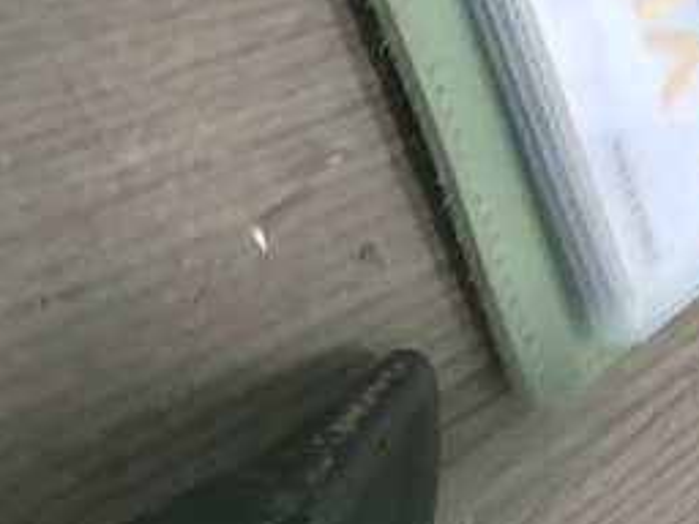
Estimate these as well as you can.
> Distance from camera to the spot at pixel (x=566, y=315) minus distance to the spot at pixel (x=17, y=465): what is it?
3 cm.
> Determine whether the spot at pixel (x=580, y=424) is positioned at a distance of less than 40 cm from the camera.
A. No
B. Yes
B
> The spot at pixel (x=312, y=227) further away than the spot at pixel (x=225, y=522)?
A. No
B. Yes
B
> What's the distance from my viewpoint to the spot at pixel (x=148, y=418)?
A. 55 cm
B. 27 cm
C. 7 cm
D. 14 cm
D
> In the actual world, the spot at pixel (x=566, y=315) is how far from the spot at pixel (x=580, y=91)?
3 cm.
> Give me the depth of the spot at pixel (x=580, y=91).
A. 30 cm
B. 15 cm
B
